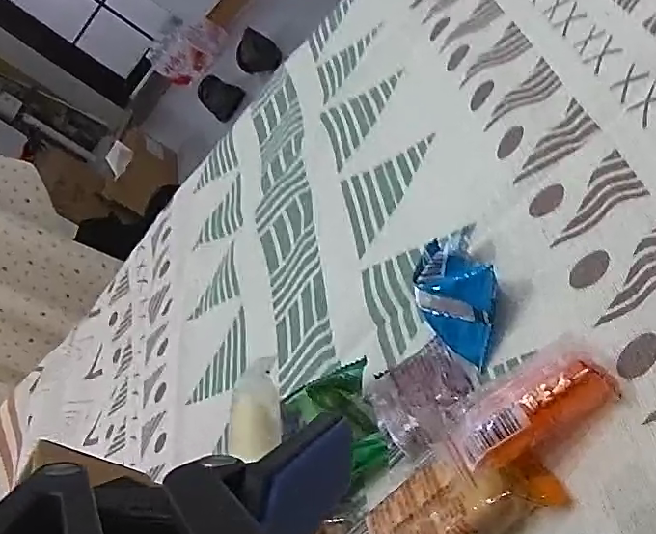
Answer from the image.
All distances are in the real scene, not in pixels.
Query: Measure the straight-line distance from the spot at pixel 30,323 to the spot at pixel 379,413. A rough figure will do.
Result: About 87 centimetres
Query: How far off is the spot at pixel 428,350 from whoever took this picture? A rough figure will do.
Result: About 29 centimetres
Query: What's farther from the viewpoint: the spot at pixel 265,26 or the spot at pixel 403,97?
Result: The spot at pixel 265,26
